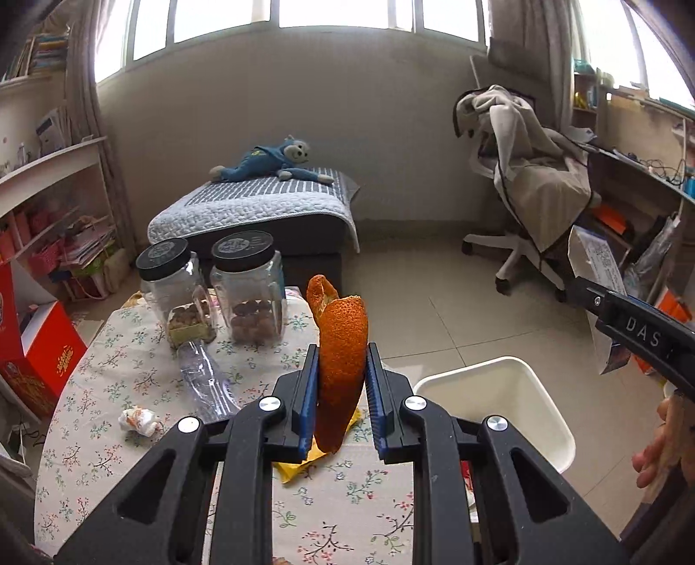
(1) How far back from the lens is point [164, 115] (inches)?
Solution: I'd estimate 33.1 inches.
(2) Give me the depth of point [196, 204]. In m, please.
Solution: About 0.645 meters from the camera.
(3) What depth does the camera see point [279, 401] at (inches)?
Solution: Its depth is about 3.0 inches.
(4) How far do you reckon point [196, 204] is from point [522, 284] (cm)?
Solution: My estimate is 127.9 centimeters.
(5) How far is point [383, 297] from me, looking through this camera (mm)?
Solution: Approximately 943 millimeters.
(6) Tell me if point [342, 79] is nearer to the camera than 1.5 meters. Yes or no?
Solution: yes
